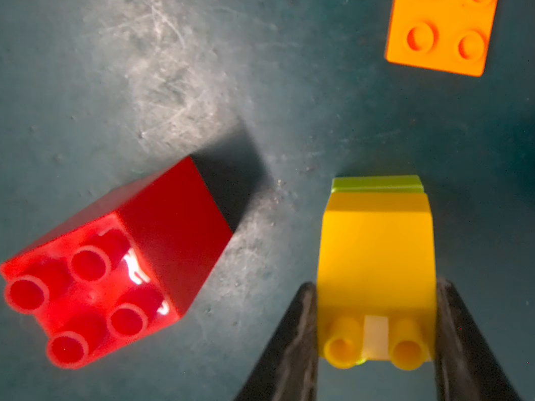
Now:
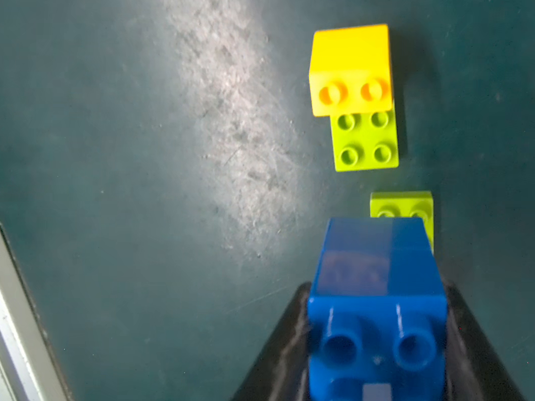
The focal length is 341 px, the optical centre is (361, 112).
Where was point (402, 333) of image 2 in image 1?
moved
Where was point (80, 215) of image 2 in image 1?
out of view
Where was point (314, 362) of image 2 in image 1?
moved
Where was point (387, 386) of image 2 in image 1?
moved
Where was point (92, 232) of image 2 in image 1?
out of view
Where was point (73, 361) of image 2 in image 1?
out of view
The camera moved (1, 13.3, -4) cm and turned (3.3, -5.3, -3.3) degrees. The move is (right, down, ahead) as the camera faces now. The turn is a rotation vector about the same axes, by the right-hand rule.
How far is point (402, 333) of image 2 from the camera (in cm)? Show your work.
In image 1: it moved, so can't triangulate
Depth by eye ~ 7.5 cm
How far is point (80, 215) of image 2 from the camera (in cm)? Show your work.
In image 1: out of view, so can't triangulate
Depth by eye ~ 18.8 cm
